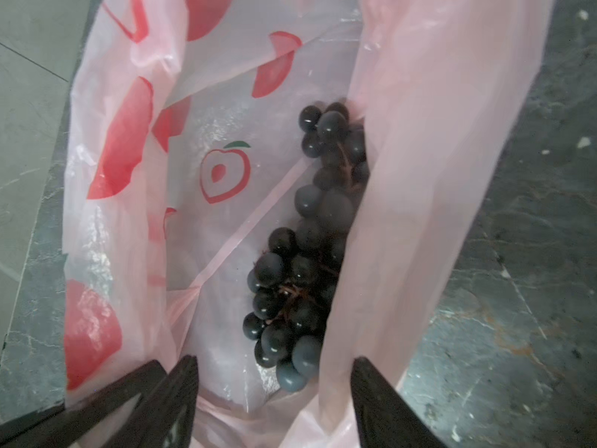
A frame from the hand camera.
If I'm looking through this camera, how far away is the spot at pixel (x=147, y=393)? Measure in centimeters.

About 13.9 cm.

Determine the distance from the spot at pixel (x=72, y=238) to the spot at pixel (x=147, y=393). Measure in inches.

3.6 in

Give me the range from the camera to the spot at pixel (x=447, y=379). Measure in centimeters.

About 16.1 cm from the camera.

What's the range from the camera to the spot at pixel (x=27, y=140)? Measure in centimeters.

The camera is 32.4 cm from the spot at pixel (x=27, y=140).

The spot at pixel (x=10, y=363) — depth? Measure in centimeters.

About 28.1 cm from the camera.

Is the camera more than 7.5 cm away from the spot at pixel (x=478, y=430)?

yes

